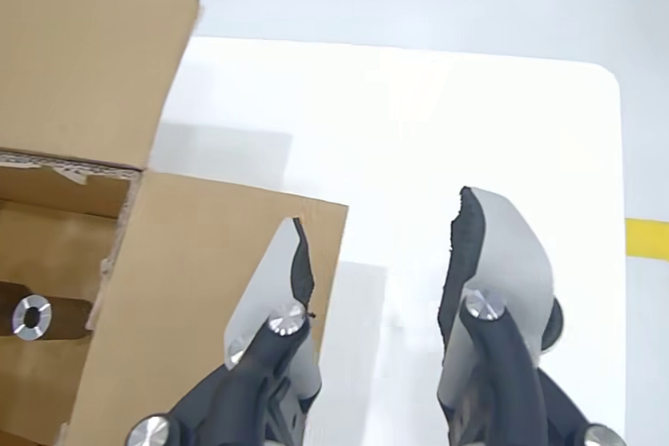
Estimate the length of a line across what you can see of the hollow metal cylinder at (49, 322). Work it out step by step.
Actual size ≈ 3.4 cm
Opposite edges: (48, 338), (53, 297)
Size in the image = √((53 − 48)² + (338 − 297)²) = 41 px
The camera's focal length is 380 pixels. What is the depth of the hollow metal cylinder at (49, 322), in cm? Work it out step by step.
Depth = focal length × actual size / size in the image = 380 × 3.4 / 41 = 31.5 cm
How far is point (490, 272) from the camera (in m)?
0.088
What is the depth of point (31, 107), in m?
0.225
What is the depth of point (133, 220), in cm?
20.5
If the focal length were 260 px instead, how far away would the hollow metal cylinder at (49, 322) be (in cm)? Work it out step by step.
Depth = focal length × actual size / size in the image = 260 × 3.4 / 41 = 21.6 cm
